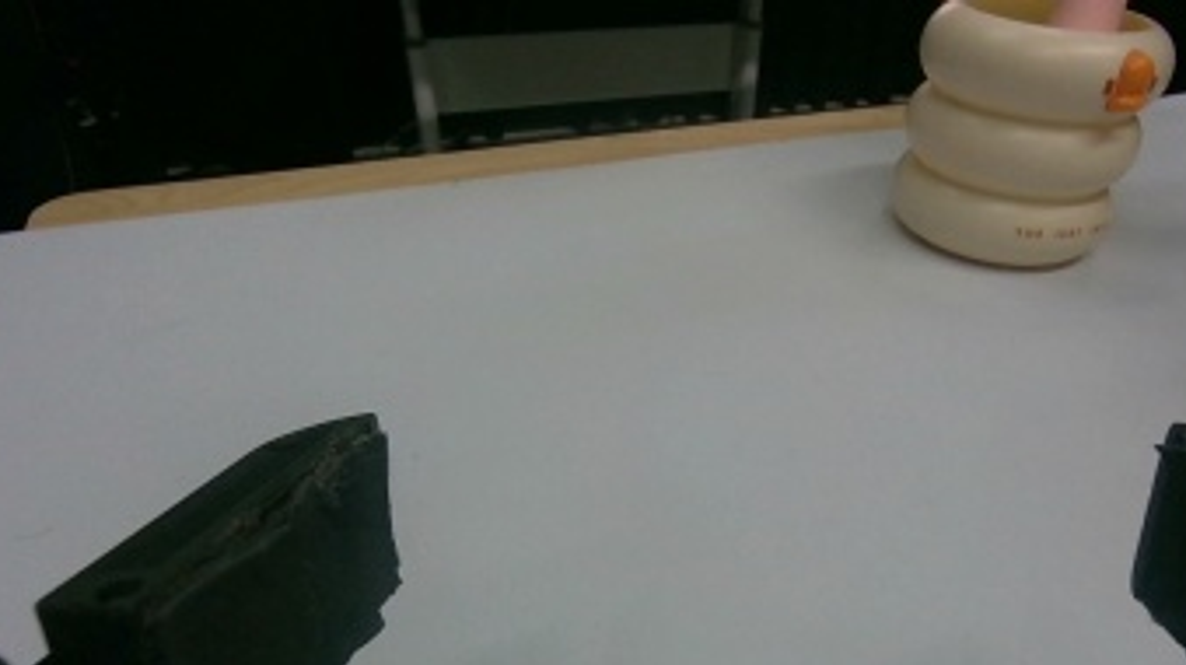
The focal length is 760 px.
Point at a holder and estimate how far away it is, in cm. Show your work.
Location: (1023, 148)
Opposite edges: (911, 104), (1138, 149)
Size in the image = sqrt((1138 - 911)^2 + (149 - 104)^2) = 231 px
Real size ≈ 9.7 cm
Distance from the camera = focal length * real size / size in the image = 760 * 9.7 / 231 = 31.9 cm
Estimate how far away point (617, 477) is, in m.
0.228
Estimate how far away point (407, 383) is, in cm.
25.9
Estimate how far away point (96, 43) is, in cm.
149.7
